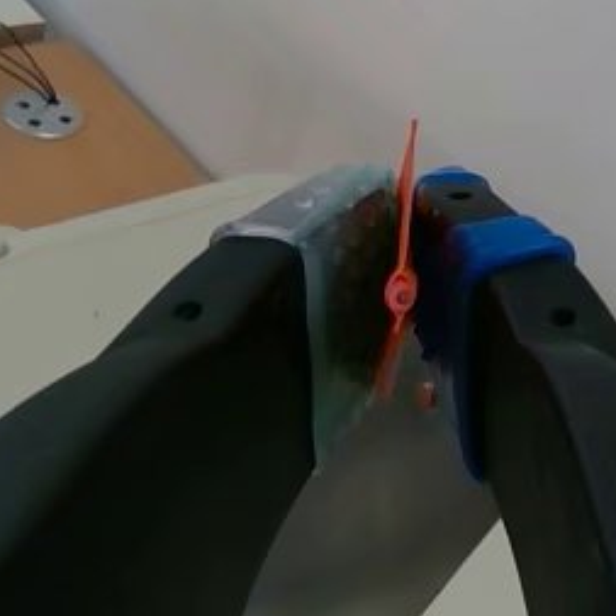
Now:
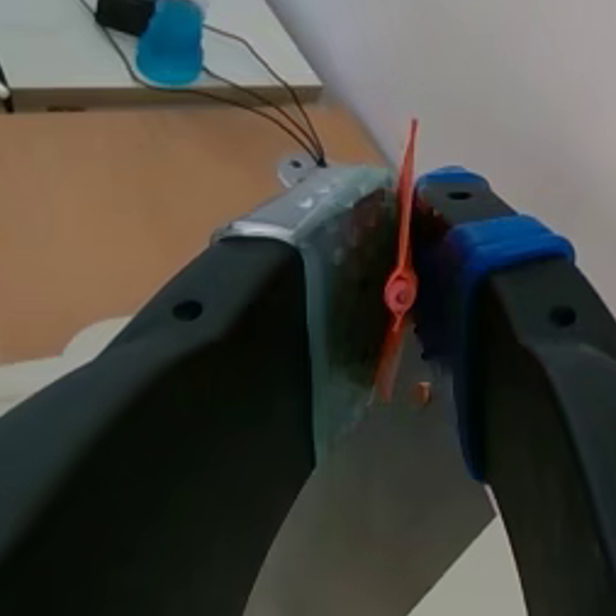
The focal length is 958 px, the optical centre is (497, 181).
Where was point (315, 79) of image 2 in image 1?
[35, 15]
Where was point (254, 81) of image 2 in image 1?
out of view
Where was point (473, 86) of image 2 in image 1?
out of view
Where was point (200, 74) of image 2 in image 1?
out of view
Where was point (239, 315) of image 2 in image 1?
on the gripper
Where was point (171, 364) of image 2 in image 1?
on the gripper
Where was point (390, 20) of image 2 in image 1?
out of view
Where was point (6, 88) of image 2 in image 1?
out of view
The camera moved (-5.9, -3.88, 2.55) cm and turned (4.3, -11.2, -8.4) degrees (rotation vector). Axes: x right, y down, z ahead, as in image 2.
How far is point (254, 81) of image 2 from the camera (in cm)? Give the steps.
Same point in image 1: out of view, so can't triangulate
Depth by eye ≈ 105.2 cm
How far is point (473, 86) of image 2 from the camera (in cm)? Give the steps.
Same point in image 1: out of view, so can't triangulate
Depth by eye ≈ 94.2 cm
